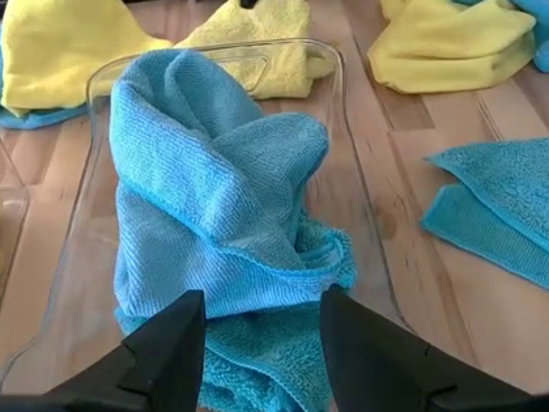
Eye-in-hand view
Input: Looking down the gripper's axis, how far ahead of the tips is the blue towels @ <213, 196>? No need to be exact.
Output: 12 cm
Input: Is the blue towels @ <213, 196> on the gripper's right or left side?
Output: left
